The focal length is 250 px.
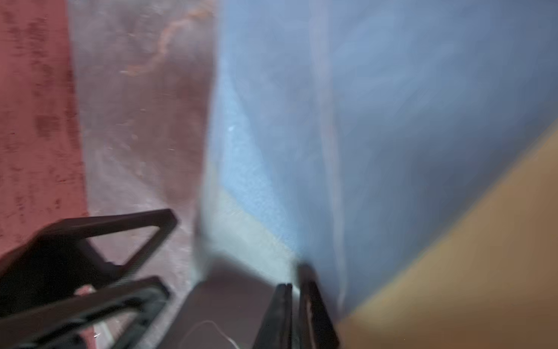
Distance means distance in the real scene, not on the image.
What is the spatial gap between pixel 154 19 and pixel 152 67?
0.038m

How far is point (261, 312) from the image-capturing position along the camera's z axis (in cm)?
16.4

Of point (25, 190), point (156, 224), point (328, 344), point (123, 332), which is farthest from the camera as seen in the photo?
point (25, 190)

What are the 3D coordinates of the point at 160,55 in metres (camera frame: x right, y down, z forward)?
(-0.102, -0.097, 0.220)

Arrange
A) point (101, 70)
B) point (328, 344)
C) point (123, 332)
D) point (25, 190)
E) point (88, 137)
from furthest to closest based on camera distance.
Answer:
point (25, 190) → point (88, 137) → point (101, 70) → point (123, 332) → point (328, 344)

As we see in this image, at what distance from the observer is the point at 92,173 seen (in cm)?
43.9

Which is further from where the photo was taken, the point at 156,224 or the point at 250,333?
the point at 156,224

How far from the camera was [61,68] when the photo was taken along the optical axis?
0.461 meters

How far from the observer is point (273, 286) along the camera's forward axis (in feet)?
0.540

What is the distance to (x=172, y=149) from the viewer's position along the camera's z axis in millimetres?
234

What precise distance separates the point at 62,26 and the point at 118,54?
0.281 metres

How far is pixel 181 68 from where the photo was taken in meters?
0.201

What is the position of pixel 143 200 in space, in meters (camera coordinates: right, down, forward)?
(-0.154, 0.026, 0.303)

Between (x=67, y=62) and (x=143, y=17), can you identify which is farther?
(x=67, y=62)

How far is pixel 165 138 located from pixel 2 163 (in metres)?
0.423

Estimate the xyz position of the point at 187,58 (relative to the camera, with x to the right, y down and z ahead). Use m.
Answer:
(-0.069, -0.083, 0.192)

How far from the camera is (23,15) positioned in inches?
16.13

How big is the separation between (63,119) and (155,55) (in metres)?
0.390

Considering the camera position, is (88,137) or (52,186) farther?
(52,186)

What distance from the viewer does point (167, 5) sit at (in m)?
0.199

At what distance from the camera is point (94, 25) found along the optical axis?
1.055 ft

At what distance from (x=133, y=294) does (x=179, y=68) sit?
0.152 m

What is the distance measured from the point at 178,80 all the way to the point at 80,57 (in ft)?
0.964
